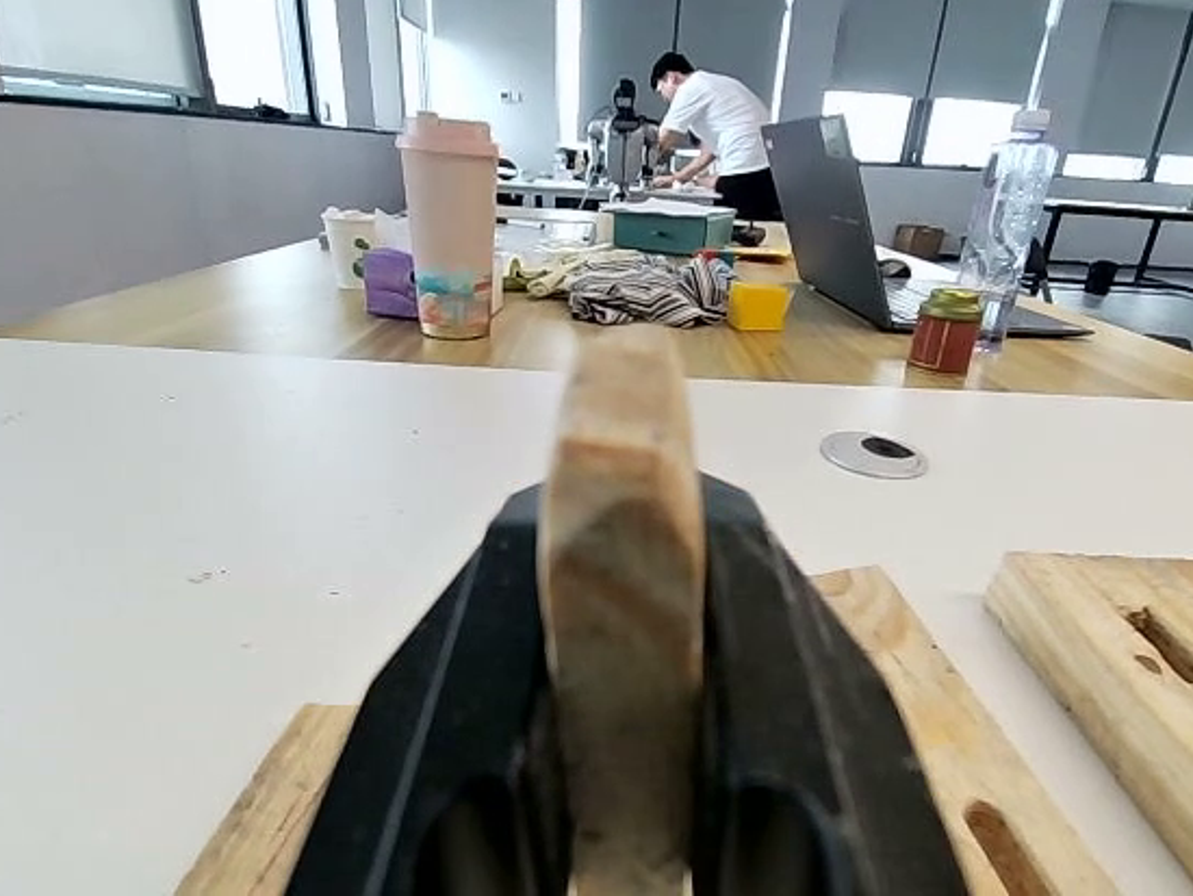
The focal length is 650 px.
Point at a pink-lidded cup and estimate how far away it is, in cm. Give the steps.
Pixel: (447, 152)
Opposite edges: (447, 120), (447, 337)
Size in the image = 337 - 120 = 217 px
Real size ≈ 16.7 cm
Distance from the camera = focal length · real size / size in the image = 650 · 16.7 / 217 = 50.0 cm
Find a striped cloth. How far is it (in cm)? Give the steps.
Pixel: (621, 289)
Opposite edges: (569, 288), (727, 292)
Size in the image = √((727 - 569)² + (292 - 288)²) = 158 px
Real size ≈ 16.1 cm
Distance from the camera = focal length · real size / size in the image = 650 · 16.1 / 158 = 66.2 cm
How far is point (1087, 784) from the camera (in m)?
0.16
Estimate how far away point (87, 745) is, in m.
0.16
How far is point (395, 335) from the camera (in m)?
0.55
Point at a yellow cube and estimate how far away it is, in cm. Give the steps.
Pixel: (755, 304)
Opposite edges: (728, 304), (787, 310)
Size in the image = √((787 - 728)² + (310 - 304)²) = 59 px
Real size ≈ 5.6 cm
Distance from the camera = focal length · real size / size in the image = 650 · 5.6 / 59 = 61.7 cm
